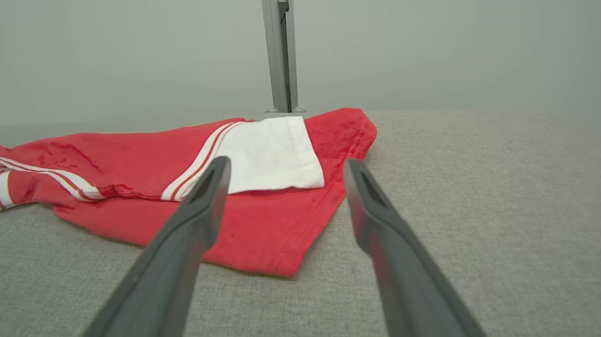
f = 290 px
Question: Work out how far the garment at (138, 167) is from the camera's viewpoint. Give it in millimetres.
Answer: I'd say 271 mm.

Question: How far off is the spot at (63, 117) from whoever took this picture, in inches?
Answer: It's roughly 31.8 in from the lens.

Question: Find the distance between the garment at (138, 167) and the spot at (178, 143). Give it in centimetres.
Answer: Around 4.5 cm, point to point.

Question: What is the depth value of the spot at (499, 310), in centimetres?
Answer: Looks like 17.2 cm.

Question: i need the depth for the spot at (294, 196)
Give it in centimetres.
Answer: Depth: 23.8 cm.

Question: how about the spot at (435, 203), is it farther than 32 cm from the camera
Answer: No

